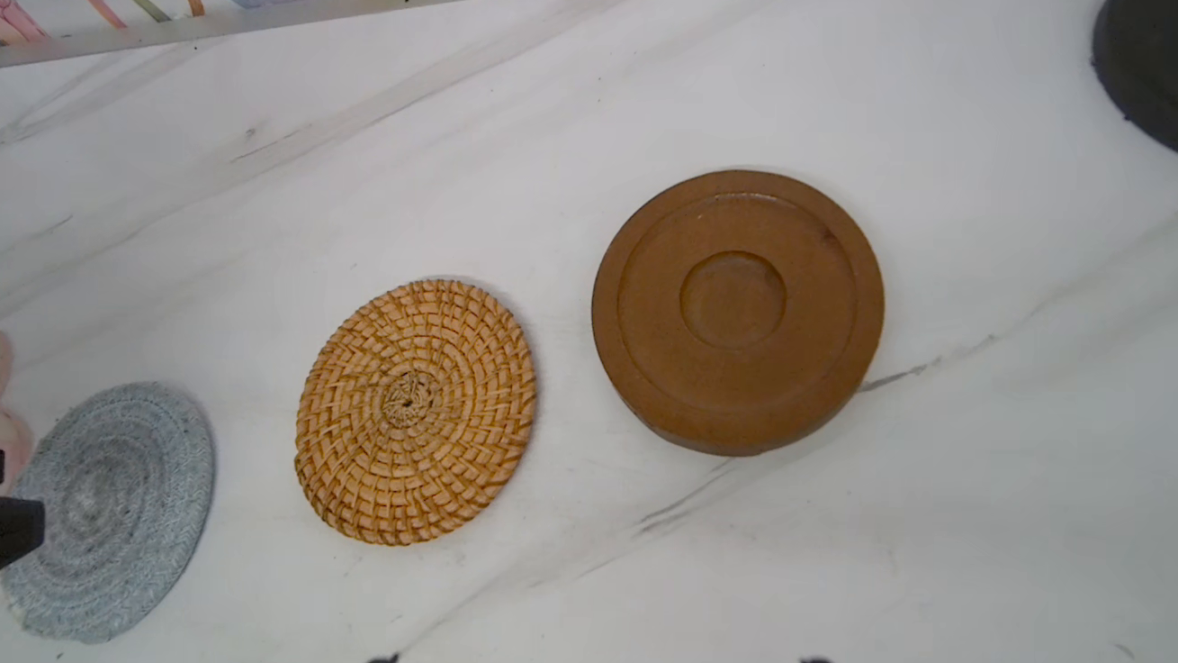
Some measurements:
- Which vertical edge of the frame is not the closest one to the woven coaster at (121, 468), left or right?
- right
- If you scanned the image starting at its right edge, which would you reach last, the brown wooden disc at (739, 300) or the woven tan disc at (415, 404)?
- the woven tan disc
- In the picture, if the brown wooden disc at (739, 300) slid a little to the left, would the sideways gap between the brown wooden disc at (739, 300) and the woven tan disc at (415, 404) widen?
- no
